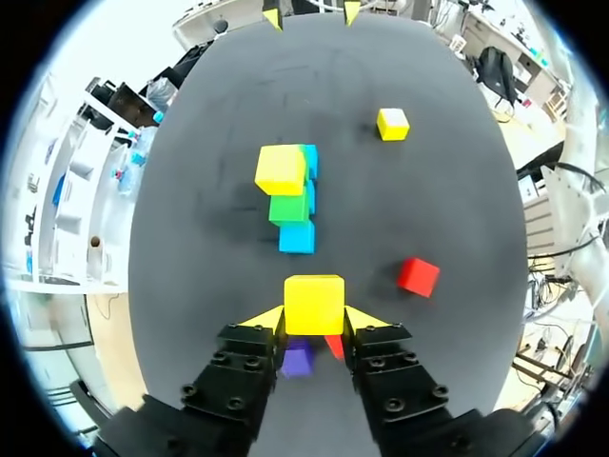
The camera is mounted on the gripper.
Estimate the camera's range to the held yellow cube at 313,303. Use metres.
0.100m.

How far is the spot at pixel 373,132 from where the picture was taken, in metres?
0.229m.

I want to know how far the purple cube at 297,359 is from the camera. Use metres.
0.170m.

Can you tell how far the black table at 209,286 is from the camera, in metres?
0.225m.

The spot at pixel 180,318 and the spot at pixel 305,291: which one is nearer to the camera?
The spot at pixel 305,291.

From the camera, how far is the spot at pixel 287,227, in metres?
0.187m.

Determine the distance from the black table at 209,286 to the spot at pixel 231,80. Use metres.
0.376m.

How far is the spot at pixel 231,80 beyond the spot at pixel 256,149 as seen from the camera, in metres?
0.040m.

